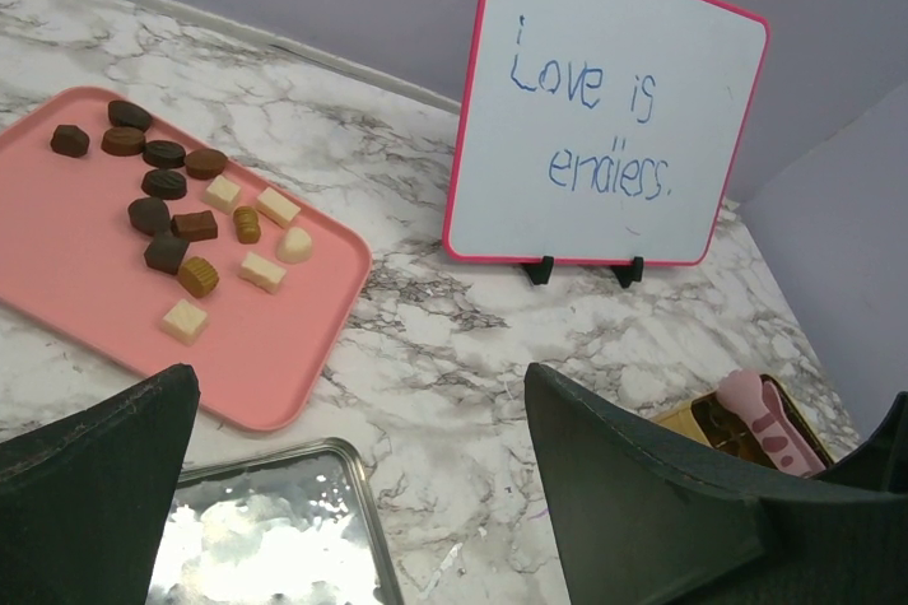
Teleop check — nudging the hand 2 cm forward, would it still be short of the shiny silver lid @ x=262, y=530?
Yes
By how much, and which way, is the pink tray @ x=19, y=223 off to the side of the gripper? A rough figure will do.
Left 26 cm
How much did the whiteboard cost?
I can't tell the whiteboard's price from the photo.
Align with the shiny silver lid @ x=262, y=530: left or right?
Left
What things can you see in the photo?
Chocolates, two trays, a whiteboard on stands, a gold-and-black case, a pink item
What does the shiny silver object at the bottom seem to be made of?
Metal
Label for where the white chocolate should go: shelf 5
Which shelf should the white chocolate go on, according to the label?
Shelf 5
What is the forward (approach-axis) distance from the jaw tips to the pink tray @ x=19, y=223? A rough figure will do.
23 cm
